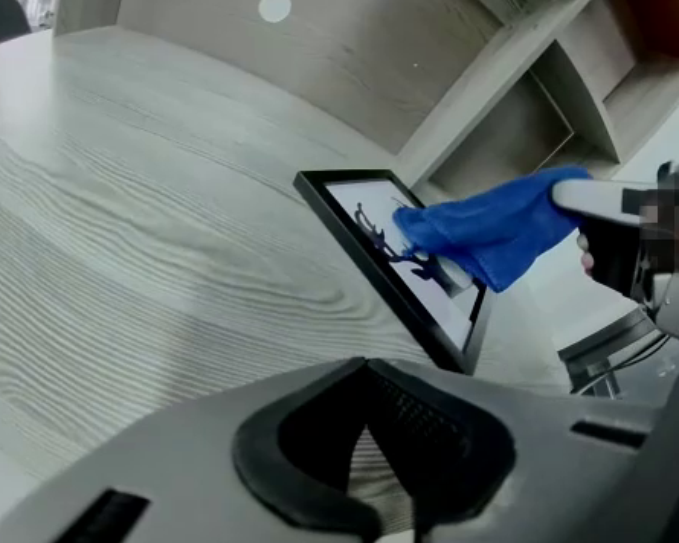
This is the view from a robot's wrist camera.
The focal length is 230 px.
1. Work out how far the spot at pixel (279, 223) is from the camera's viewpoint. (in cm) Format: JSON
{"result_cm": 15.3}
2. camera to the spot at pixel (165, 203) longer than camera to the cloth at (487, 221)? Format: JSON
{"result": false}
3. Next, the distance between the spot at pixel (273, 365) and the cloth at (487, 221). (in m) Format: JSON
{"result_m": 0.179}
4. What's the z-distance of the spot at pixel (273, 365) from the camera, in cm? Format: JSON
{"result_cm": 10.5}
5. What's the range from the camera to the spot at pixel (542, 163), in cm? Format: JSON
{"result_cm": 33.1}
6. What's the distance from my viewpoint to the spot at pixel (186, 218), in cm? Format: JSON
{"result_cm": 12.0}
